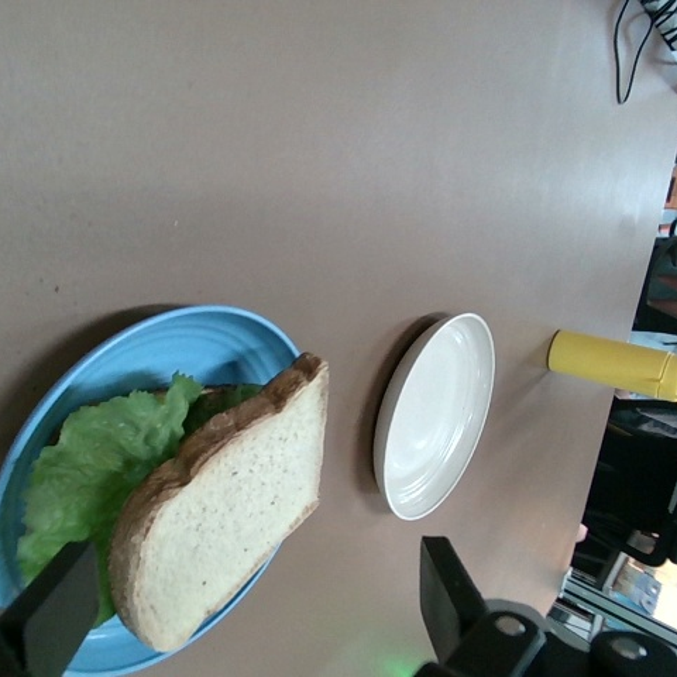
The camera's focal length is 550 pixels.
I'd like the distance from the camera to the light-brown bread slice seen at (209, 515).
9.3 inches

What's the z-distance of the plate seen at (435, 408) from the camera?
21.2 inches

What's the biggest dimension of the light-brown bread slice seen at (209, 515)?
5.2 inches

